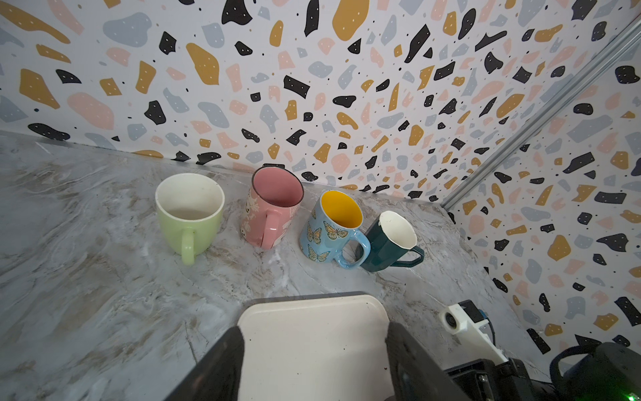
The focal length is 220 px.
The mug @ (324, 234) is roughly 4.5 inches across.
